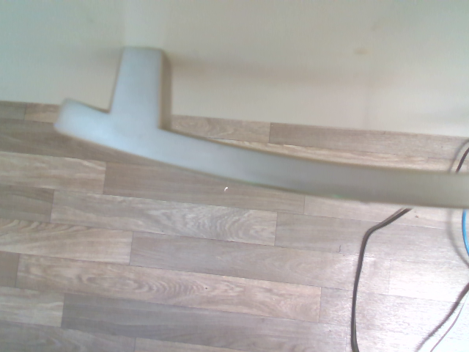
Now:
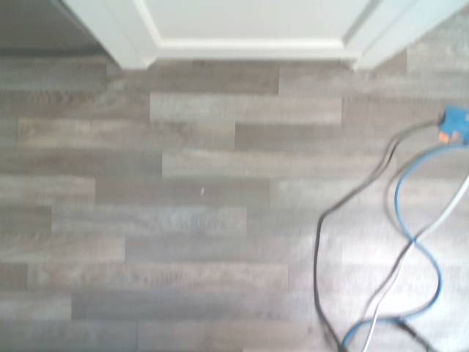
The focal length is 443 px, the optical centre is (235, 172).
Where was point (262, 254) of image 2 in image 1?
[291, 272]
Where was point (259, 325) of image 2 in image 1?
out of view
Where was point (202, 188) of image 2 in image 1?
[226, 186]
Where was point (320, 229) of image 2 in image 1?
[365, 248]
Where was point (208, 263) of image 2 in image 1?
[225, 275]
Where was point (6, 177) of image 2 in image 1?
[9, 154]
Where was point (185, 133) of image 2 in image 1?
[211, 120]
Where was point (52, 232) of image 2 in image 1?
[51, 220]
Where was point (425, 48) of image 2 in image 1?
out of view
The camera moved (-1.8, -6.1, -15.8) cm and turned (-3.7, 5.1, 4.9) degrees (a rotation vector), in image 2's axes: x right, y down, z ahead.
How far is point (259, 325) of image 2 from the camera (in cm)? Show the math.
Same point in image 1: out of view, so can't triangulate
Estimated depth ≈ 101.4 cm
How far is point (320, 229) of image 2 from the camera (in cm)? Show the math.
Same point in image 1: (365, 248)
Lens distortion: small
With the camera's turn undone = (365, 248) rotated by (3.7, -5.1, -4.9) degrees = (327, 208)
Shift in y = 208 - 229 = -21 px
Pixels from centre = 208 - 172 = 36 px
Depth = (focal length · move down - pixels from centre · move ahead) / shift = (443 · (-6.1) - 36 · (-15.8)) / (-21) = (-2702.3 - (-568.8)) / (-21) = -2133.5 / (-21) = 101.6 cm
